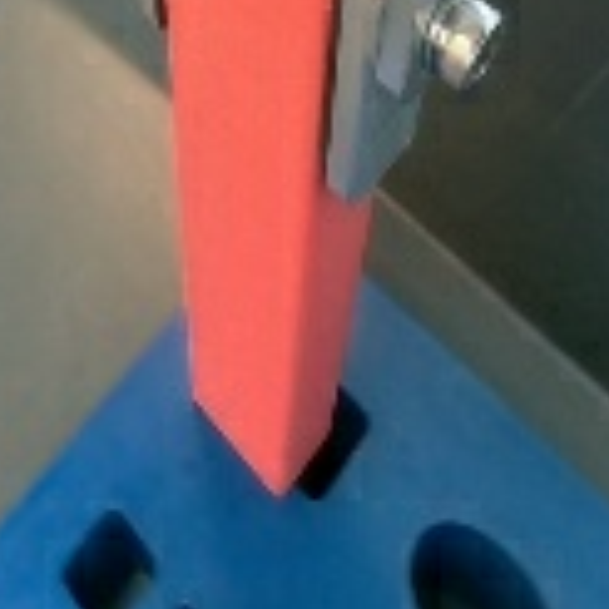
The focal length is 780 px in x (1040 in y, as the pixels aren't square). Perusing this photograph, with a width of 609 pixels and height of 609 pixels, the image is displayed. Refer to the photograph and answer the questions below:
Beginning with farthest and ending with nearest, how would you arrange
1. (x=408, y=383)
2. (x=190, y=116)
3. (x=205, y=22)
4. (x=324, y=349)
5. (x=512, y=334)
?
(x=512, y=334), (x=408, y=383), (x=324, y=349), (x=190, y=116), (x=205, y=22)

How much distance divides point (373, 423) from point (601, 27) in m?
0.123

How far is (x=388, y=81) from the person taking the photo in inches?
4.61

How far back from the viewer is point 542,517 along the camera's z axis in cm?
24.0

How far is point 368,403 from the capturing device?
254 millimetres

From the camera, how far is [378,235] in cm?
33.7

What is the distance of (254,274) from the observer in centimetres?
17.1

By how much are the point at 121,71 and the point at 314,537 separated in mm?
218

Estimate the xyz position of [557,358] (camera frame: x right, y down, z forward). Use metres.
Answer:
(0.098, 0.015, 0.315)

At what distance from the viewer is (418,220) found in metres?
0.340

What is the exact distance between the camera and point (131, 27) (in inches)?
15.27

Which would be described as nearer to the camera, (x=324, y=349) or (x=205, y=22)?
(x=205, y=22)

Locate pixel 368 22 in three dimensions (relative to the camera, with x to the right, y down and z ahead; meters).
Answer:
(0.009, -0.031, 0.111)

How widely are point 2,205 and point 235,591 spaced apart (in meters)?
0.191

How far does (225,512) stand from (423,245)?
0.455ft

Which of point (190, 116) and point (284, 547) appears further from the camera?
point (284, 547)

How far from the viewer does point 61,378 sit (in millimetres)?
310

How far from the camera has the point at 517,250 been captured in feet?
1.024

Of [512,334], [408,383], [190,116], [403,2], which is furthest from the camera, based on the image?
[512,334]

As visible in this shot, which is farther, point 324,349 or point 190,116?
point 324,349

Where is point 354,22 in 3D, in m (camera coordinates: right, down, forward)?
(0.007, -0.031, 0.113)

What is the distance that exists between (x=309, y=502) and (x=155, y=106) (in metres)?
0.187
